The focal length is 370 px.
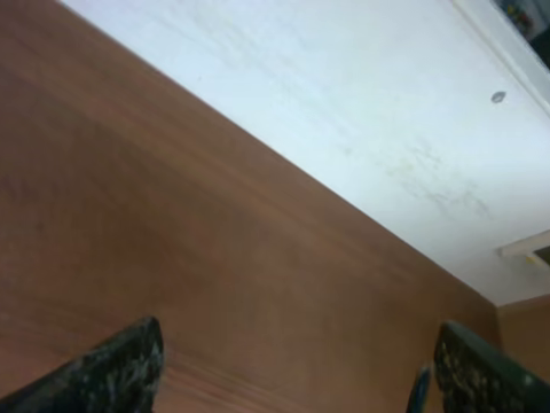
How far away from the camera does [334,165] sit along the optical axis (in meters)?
0.680

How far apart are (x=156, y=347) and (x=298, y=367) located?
0.475 m

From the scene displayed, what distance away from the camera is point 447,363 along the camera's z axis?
0.088 metres

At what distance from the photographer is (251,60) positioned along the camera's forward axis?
55.7 centimetres

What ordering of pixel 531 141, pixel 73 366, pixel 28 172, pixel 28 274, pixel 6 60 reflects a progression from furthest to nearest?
pixel 531 141, pixel 6 60, pixel 28 172, pixel 28 274, pixel 73 366

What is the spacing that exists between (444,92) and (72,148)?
50.4cm

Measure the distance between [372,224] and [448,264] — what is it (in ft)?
0.773

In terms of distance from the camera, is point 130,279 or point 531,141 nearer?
point 130,279

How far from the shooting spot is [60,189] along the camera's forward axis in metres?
0.447

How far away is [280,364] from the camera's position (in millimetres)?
509

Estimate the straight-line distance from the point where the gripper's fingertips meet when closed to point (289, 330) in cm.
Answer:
46.9

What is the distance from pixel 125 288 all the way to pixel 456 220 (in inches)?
23.97

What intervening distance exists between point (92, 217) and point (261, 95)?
30.9cm

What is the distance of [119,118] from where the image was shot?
0.530 meters

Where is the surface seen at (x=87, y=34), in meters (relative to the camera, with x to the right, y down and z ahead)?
(-0.268, -0.247, 0.557)

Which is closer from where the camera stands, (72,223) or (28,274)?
(28,274)

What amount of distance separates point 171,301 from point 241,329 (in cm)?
10.1

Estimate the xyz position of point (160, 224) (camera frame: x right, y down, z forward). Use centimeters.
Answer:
(-14.7, 2.3, 49.9)

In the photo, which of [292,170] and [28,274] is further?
[292,170]

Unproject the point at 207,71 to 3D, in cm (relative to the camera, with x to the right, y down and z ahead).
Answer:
(-10.3, -21.0, 58.9)

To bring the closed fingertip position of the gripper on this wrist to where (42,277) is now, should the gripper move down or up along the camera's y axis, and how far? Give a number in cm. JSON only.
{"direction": "down", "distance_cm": 3.8}

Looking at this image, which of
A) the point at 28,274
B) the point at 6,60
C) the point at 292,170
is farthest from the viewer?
the point at 292,170

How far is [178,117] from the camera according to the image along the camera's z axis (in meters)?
0.588

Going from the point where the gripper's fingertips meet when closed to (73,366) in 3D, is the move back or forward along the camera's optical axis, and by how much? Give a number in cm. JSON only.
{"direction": "back", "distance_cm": 2.5}

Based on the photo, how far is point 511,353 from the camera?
0.852 m

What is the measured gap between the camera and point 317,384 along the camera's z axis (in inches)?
20.83

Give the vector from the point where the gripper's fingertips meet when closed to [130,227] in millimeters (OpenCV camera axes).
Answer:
(-184, -8, 379)
